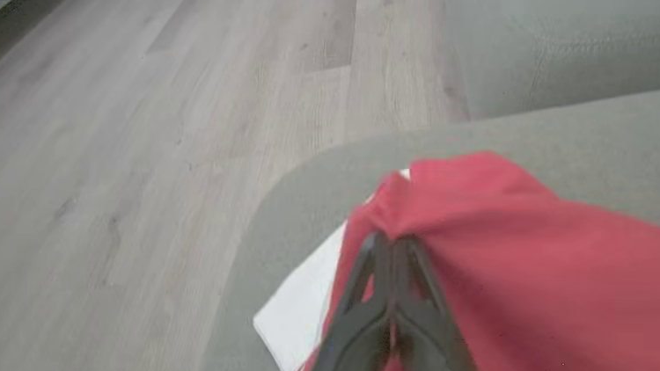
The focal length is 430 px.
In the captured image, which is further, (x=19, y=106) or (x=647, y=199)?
(x=19, y=106)

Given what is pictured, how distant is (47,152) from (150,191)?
462 millimetres

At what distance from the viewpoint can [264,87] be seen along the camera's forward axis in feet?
3.900

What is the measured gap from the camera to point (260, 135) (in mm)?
1044

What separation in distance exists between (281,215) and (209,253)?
0.529 meters

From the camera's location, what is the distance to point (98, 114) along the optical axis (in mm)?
1337

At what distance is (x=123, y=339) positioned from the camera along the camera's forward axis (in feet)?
2.471

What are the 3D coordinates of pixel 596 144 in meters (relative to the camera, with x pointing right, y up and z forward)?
(0.177, 0.028, 0.266)

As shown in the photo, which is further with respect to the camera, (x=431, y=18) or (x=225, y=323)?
(x=431, y=18)

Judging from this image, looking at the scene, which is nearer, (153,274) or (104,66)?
(153,274)

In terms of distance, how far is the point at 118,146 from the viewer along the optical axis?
1.182 meters

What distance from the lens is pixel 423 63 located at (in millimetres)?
1073

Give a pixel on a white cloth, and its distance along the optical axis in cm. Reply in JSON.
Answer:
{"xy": [297, 312], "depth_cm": 23.8}

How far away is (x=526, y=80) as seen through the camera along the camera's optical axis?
18.02 inches

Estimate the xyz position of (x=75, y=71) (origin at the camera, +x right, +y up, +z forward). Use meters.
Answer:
(-0.875, 0.393, 1.618)

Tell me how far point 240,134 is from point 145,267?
0.379 metres

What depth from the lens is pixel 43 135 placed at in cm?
134.4

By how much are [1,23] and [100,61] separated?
113.0 cm
